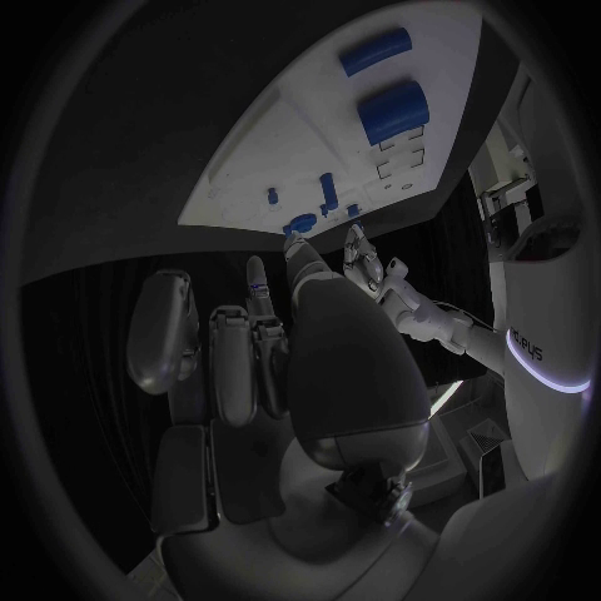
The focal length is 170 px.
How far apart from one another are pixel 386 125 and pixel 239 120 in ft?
0.419

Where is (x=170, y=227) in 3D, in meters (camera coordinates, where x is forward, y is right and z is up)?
(0.221, -0.206, 0.094)

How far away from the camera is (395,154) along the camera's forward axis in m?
0.159

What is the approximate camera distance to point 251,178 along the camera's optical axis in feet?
0.540

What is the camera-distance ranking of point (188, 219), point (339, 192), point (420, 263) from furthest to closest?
1. point (420, 263)
2. point (339, 192)
3. point (188, 219)

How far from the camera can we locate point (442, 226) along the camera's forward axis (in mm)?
1104

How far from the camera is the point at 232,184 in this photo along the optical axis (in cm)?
16.3

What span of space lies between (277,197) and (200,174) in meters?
0.097

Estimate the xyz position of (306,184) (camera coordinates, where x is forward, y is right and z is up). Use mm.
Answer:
(206, 13, 123)

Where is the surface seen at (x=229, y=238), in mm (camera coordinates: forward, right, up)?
(355, -151, 110)

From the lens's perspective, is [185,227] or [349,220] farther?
[349,220]

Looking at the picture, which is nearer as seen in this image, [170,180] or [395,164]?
[170,180]

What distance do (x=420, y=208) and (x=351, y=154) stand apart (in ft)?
1.415

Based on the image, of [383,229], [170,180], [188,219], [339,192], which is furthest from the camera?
[383,229]

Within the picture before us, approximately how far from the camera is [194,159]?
133 millimetres

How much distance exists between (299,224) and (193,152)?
248 millimetres

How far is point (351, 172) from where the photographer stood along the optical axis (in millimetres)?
217

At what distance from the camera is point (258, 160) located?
0.142m

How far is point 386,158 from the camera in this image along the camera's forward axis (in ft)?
0.543

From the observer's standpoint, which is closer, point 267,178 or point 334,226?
point 267,178

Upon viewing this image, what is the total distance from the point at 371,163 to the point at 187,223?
290mm

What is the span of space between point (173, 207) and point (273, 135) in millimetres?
165

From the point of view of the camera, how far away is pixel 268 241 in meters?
0.456
